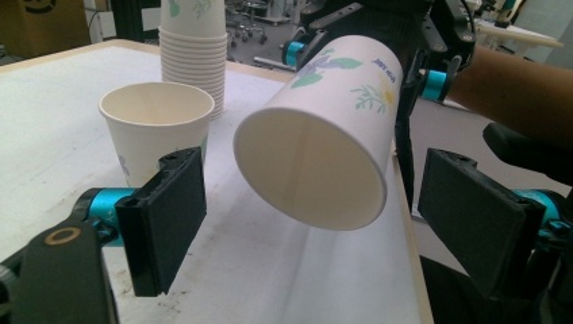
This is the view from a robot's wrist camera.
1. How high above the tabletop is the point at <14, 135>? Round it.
0 cm.
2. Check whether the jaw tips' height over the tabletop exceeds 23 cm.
No.
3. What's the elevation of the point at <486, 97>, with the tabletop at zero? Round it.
9 cm.
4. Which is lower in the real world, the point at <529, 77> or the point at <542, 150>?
The point at <542, 150>.
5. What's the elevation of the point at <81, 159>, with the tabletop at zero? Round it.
0 cm.
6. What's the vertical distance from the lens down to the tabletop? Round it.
17 cm.
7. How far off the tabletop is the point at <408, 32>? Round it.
14 cm.
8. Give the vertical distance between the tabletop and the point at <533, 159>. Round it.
3 cm.
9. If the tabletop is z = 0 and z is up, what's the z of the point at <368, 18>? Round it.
15 cm.
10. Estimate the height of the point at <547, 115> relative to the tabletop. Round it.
8 cm.
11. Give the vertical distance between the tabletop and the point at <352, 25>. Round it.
14 cm.
